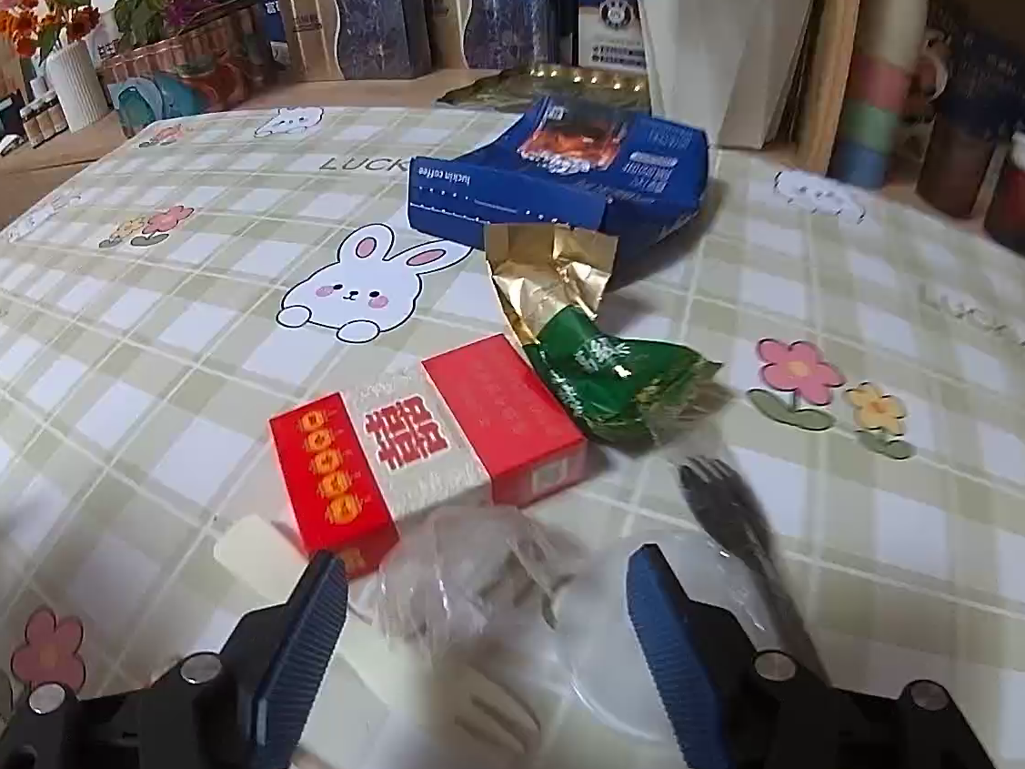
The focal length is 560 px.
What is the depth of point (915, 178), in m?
0.43
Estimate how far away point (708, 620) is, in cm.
8.7
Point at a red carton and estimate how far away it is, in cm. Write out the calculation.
Location: (461, 430)
Edge pixels: (292, 506), (553, 398)
Size in the image = √((553 - 292)² + (506 - 398)²) = 282 px
True size ≈ 8.7 cm
Depth = focal length · true size / size in the image = 560 · 8.7 / 282 = 17.3 cm
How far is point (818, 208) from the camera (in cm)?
31.6
